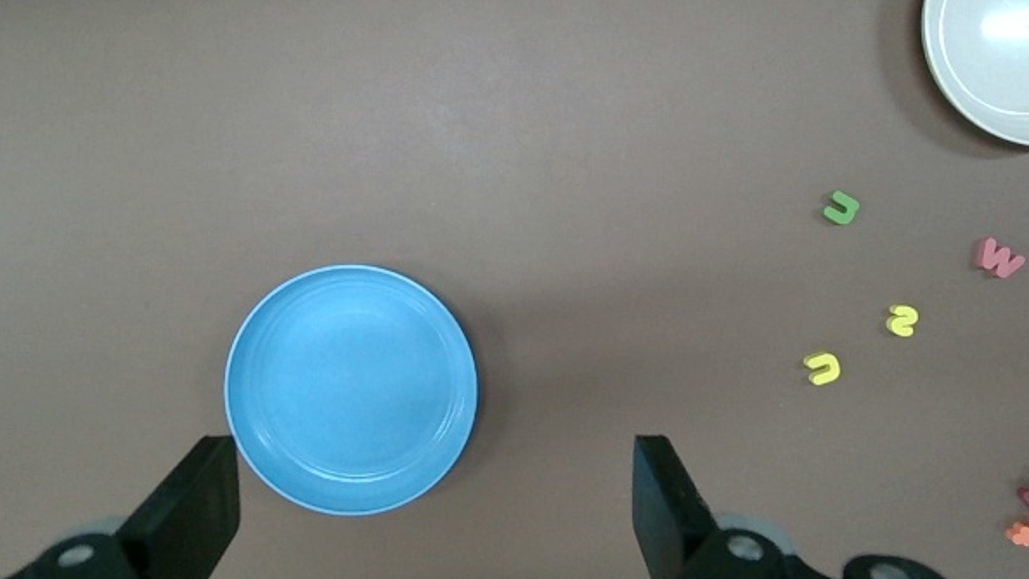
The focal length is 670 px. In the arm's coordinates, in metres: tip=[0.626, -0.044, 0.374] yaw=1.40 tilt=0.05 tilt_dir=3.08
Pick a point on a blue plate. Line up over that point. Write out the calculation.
Blue plate: at (349, 378)
Going straight down, the gripper lands at: (471, 257)
Offset right in the image ≈ -0.101 m
Offset up in the image ≈ -0.096 m
Image right, in the arm's axes = (cos(yaw), sin(yaw)) = (cos(1.40), sin(1.40)) = (0.170, 0.985)
Image up, in the arm's axes = (-sin(yaw), cos(yaw)) = (-0.985, 0.170)
Move = offset right · image right + offset up · image up = -0.101 · (0.170, 0.985) + (-0.096) · (-0.985, 0.170) = (0.077, -0.116) m
New position = tip + move = (0.626, -0.044) + (0.077, -0.116) = (0.703, -0.160) m
Distance to move = √(0.077² + (-0.116)²) = 0.139 m
Already lined up (within 0.02 m)? 0.139 ≥ 0.02, so no
